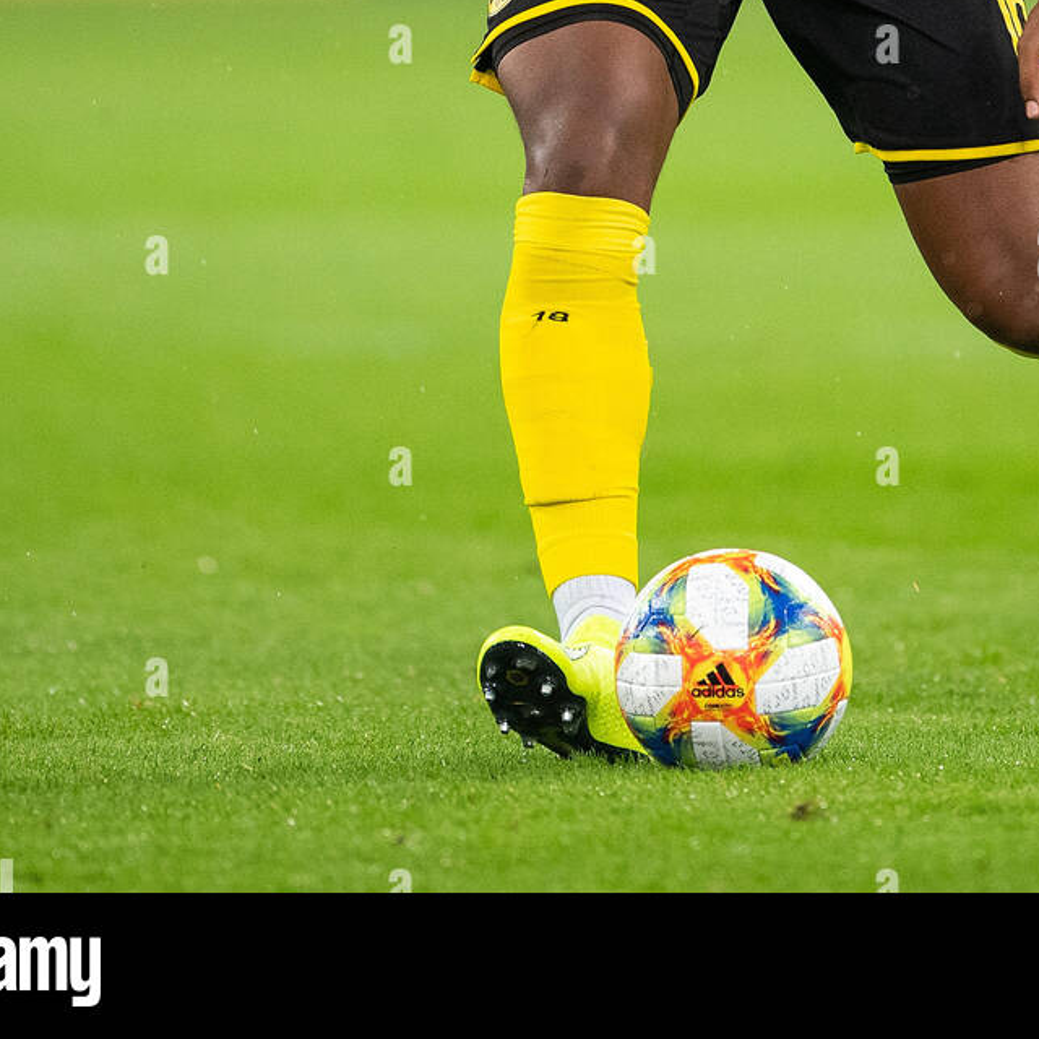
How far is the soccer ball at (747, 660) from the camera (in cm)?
750.0
